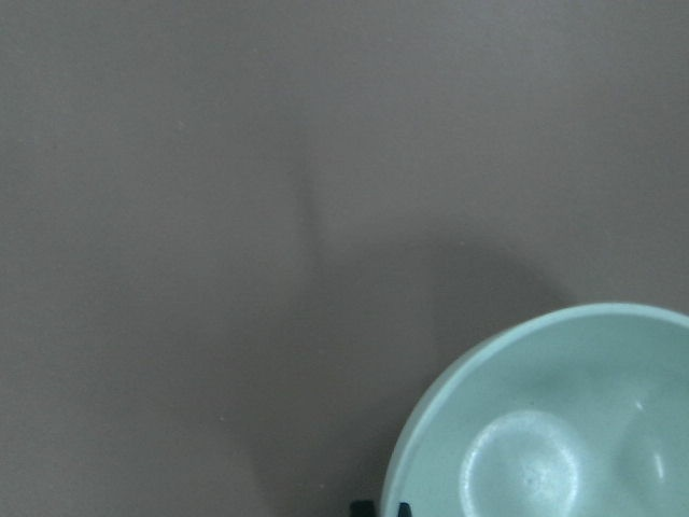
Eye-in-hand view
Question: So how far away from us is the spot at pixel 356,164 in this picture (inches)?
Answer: 7.5

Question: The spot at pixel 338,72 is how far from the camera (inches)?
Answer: 7.5

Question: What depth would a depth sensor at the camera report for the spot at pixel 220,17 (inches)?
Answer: 7.5

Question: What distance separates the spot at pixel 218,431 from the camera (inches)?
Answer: 7.2

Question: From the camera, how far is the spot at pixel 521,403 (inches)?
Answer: 7.2

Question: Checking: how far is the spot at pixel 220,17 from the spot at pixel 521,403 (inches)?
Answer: 7.2

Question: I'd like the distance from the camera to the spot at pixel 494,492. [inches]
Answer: 7.2

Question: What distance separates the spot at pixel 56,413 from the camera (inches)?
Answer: 7.1

